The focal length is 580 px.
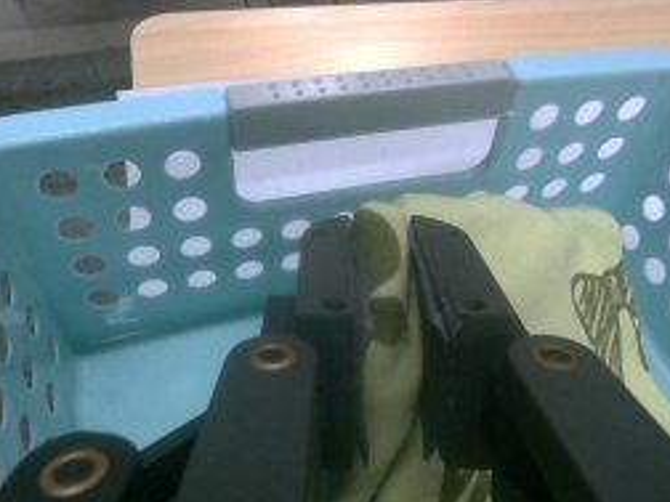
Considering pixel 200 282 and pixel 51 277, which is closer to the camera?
pixel 51 277

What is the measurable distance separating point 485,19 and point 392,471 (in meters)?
0.34

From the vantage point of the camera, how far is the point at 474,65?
6.34 inches

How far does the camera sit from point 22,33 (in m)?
1.31

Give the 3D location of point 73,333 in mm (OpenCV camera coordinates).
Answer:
(-81, 25, 178)

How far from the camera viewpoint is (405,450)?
0.09 m

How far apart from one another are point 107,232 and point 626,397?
0.13 metres

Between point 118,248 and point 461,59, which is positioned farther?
point 461,59

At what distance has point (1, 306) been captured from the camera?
0.435 ft

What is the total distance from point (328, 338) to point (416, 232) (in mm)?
30

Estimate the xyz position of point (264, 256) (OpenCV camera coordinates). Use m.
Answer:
(-0.022, 0.002, 0.181)

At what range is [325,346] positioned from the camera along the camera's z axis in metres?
0.08

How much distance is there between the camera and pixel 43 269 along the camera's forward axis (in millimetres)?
154

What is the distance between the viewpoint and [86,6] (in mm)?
1397

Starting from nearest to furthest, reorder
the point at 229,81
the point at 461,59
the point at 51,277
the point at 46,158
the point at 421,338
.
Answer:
1. the point at 421,338
2. the point at 46,158
3. the point at 51,277
4. the point at 229,81
5. the point at 461,59

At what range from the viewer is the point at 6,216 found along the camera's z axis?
0.446 ft

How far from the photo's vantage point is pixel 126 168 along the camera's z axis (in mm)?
145

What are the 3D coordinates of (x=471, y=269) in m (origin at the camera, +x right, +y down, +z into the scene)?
(0.021, 0.003, 0.088)

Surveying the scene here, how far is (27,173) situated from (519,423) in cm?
11.9

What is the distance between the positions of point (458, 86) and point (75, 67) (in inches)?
51.89

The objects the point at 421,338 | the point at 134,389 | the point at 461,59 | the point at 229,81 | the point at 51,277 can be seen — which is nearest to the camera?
the point at 421,338

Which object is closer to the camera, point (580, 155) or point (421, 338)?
point (421, 338)
